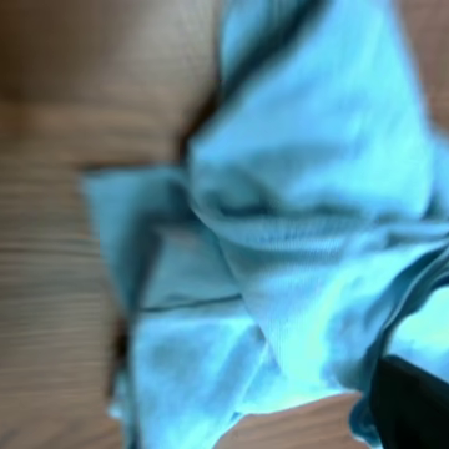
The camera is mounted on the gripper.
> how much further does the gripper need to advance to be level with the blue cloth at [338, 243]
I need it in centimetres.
6.7
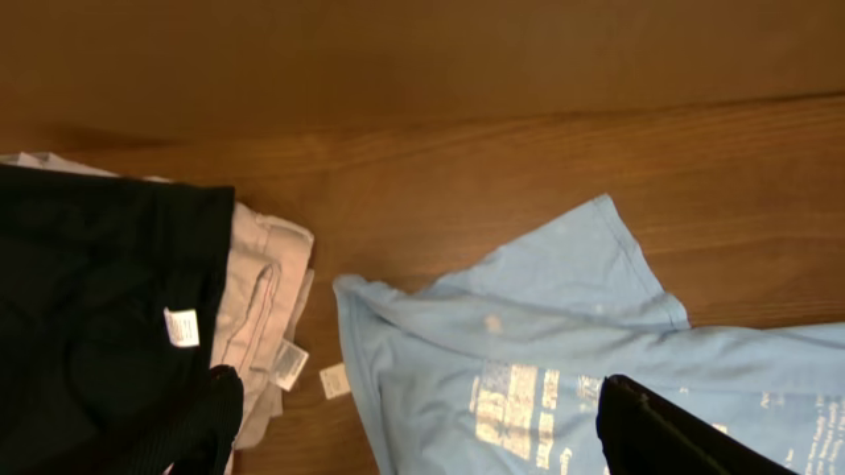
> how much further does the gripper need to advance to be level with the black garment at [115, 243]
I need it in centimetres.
22.2
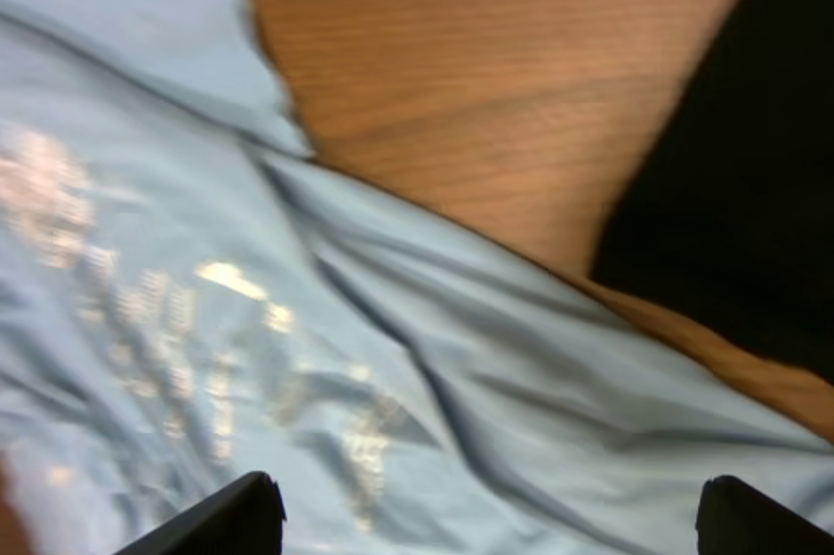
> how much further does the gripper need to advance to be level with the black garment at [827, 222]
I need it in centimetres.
17.3
